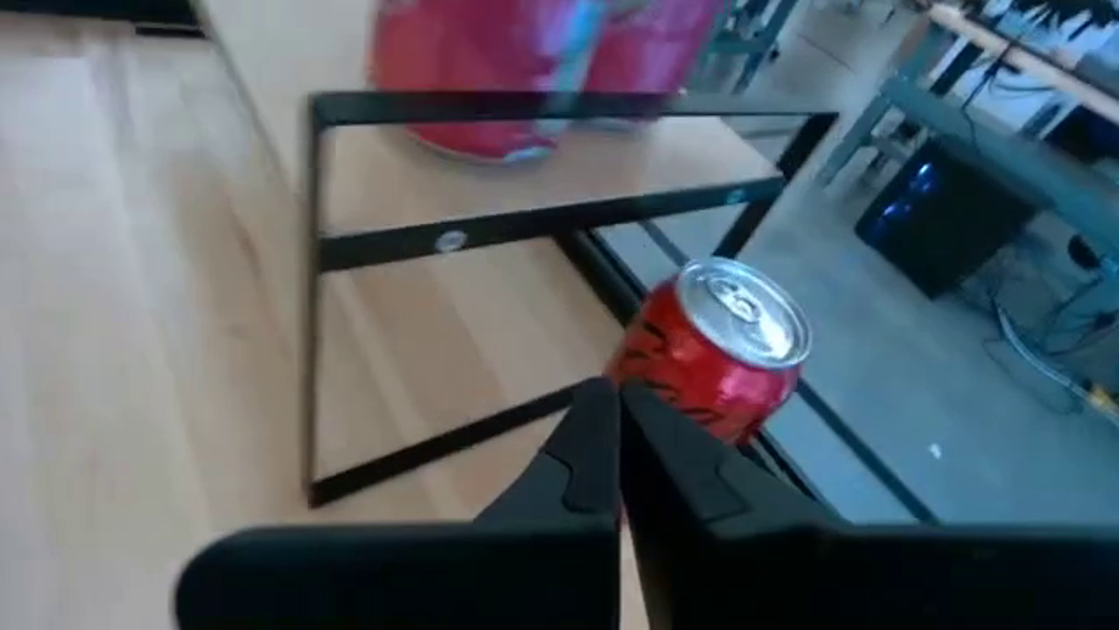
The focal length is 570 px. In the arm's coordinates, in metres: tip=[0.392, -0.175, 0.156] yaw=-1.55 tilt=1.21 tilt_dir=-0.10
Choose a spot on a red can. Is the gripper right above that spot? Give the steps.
Red can: pixel (717, 357)
Where the gripper would land: below the image
Offset right in the image ≈ 0.057 m
Offset up in the image ≈ 0.065 m
Image right, in the arm's axes = (cos(yaw), sin(yaw)) = (cos(-1.55), sin(-1.55)) = (0.021, -1.000)
Image up, in the arm's axes = (-sin(yaw), cos(yaw)) = (1.000, 0.021)
Move = offset right × image right + offset up × image up = 0.057 × (0.021, -1.000) + 0.065 × (1.000, 0.021) = (0.066, -0.056) m
Target = tip + move = (0.392, -0.175) + (0.066, -0.056) = (0.458, -0.231) m
Distance to move = √(0.066² + (-0.056)²) = 0.087 m
Lined up (within 0.02 m)? 0.087 ≥ 0.02, so no
